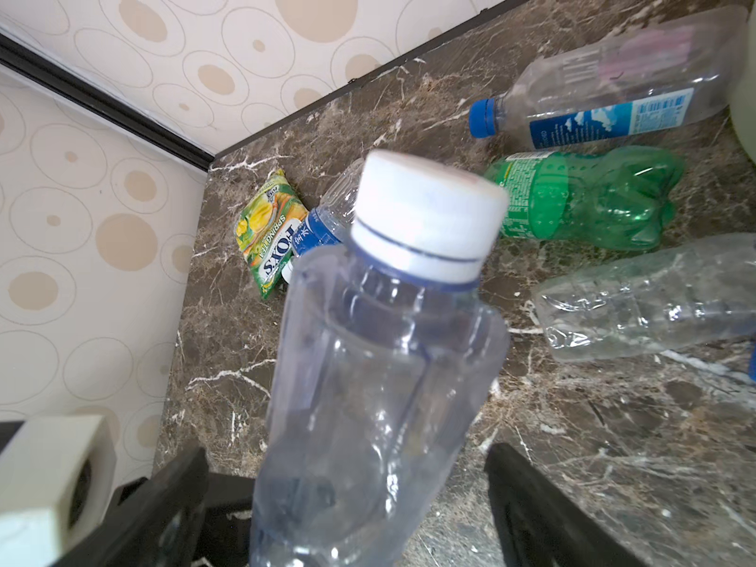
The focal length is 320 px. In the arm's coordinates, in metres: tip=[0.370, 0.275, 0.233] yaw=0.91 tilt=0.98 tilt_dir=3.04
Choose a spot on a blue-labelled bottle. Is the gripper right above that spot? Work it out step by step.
Blue-labelled bottle: at (325, 221)
Spot straight below the gripper: (512, 416)
Offset right in the image ~ -0.146 m
Offset up in the image ~ 0.186 m
Image right, in the arm's axes = (cos(yaw), sin(yaw)) = (cos(0.91), sin(0.91)) = (0.614, 0.790)
Image up, in the arm's axes = (-sin(yaw), cos(yaw)) = (-0.790, 0.614)
Move = offset right * image right + offset up * image up = -0.146 * (0.614, 0.790) + 0.186 * (-0.790, 0.614) = (-0.237, -0.001) m
Target = tip + move = (0.370, 0.275) + (-0.237, -0.001) = (0.133, 0.274) m
Length of the move = sqrt((-0.237)**2 + (-0.001)**2) = 0.237 m
Lined up (within 0.02 m)? 0.237 >= 0.02, so no
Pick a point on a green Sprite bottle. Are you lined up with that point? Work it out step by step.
Green Sprite bottle: at (591, 196)
Spot straight below the gripper: (512, 416)
Offset right in the image ~ 0.080 m
Offset up in the image ~ 0.130 m
Image right, in the arm's axes = (cos(yaw), sin(yaw)) = (cos(0.91), sin(0.91)) = (0.614, 0.790)
Image up, in the arm's axes = (-sin(yaw), cos(yaw)) = (-0.790, 0.614)
Move = offset right * image right + offset up * image up = 0.080 * (0.614, 0.790) + 0.130 * (-0.790, 0.614) = (-0.054, 0.143) m
Target = tip + move = (0.370, 0.275) + (-0.054, 0.143) = (0.316, 0.418) m
Length of the move = sqrt((-0.054)**2 + 0.143**2) = 0.153 m
Lined up (within 0.02 m)? 0.153 >= 0.02, so no
